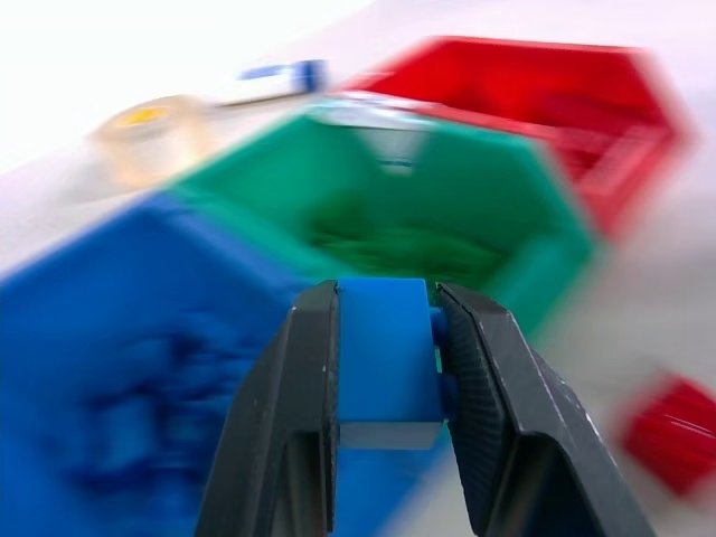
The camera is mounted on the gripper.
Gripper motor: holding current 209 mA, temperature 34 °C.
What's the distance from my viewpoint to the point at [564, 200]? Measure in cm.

approx. 20.4 centimeters

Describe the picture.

A dark gripper holds a blue block in front of blurry blue, green and red bins on a pale surface, with a red object to the right and a roll of tape in the background.

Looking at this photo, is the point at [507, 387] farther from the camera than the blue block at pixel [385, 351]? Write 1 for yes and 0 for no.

0

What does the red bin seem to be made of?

It seems to be made of plastic.

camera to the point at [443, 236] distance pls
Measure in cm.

approx. 26.3 centimeters

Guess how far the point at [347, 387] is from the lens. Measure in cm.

approx. 8.3 centimeters

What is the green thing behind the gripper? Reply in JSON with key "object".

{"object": "bin"}

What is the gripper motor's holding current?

The gripper motor's holding current is 209 mA.

